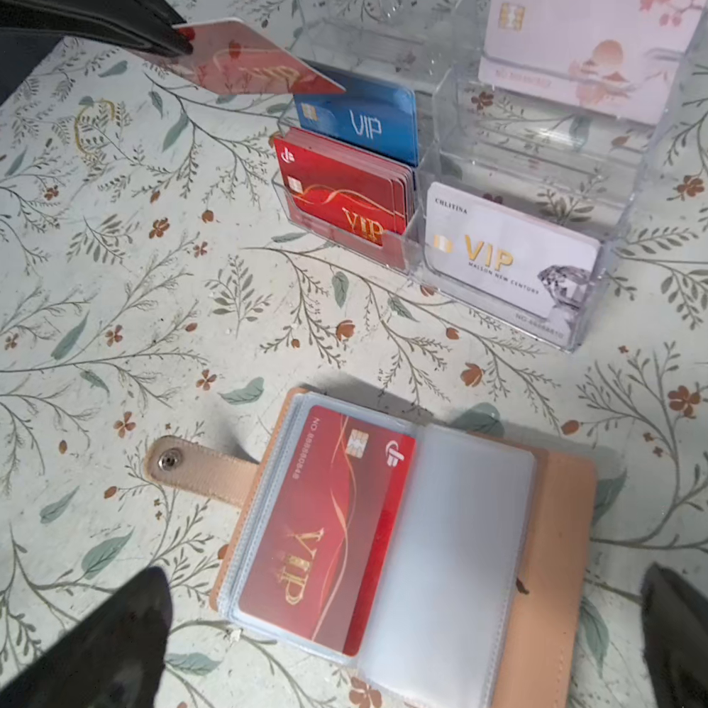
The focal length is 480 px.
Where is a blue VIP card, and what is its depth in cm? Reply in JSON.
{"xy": [369, 115], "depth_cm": 25.3}
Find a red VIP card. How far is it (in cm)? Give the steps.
Position in the image: (312, 579)
Edges: (271, 510), (387, 548)
Size in the image = √((387 − 271)² + (548 − 510)²) = 122 px
Actual size ≈ 5.4 cm
Depth = focal length × actual size ÷ size in the image = 480 × 5.4 ÷ 122 = 21.2 cm
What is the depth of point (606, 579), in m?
0.196
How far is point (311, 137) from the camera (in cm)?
26.6
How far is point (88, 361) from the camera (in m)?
0.312
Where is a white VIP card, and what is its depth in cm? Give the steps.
Position in the image: (506, 252)
Edges: (427, 226), (587, 285)
Size in the image = √((587 − 427)² + (285 − 226)²) = 171 px
Actual size ≈ 8.4 cm
Depth = focal length × actual size ÷ size in the image = 480 × 8.4 ÷ 171 = 23.6 cm
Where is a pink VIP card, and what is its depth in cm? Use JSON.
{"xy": [596, 6], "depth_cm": 19.3}
